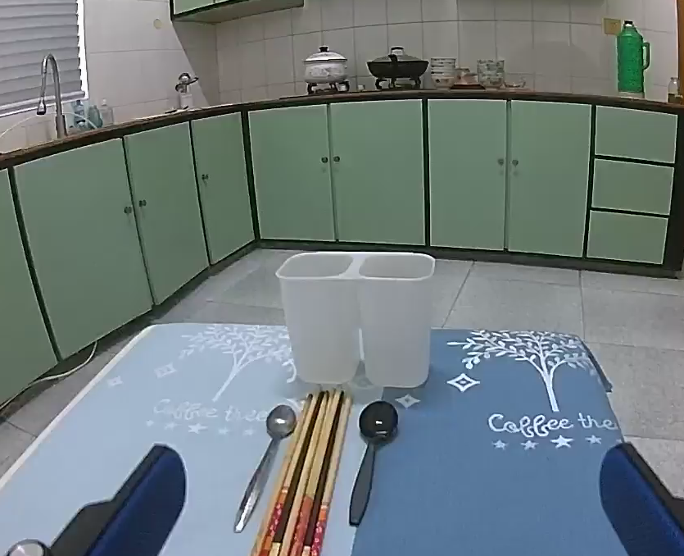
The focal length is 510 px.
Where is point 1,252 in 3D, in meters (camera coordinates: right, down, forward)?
(-1.079, -0.096, 1.317)

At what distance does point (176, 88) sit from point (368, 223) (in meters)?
1.355

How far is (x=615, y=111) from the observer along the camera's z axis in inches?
70.13

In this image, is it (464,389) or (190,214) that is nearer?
(464,389)

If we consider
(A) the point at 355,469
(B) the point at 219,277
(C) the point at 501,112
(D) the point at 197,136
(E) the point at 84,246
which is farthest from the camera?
(B) the point at 219,277

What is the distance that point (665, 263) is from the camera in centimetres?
190.8

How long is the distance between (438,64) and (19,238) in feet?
6.151

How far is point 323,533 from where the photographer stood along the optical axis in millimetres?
333

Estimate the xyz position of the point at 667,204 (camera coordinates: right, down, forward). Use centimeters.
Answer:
(138.3, -34.0, 181.7)

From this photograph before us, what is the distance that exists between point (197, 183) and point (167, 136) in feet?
0.942

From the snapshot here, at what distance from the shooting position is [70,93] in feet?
6.678

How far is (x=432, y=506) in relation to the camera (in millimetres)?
350

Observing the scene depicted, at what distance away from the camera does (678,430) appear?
104.0cm

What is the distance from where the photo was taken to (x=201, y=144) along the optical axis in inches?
86.21

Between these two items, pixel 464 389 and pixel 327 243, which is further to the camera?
pixel 327 243

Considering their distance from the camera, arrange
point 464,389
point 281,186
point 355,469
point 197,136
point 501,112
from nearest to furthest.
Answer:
point 355,469 < point 464,389 < point 501,112 < point 197,136 < point 281,186

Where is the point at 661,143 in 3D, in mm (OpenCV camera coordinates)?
(1315, -588, 1741)

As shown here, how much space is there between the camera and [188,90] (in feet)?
8.712

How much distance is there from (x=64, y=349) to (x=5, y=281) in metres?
0.345

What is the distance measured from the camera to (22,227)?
1383 millimetres

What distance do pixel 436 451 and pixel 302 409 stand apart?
141 millimetres

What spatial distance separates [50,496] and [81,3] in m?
2.449
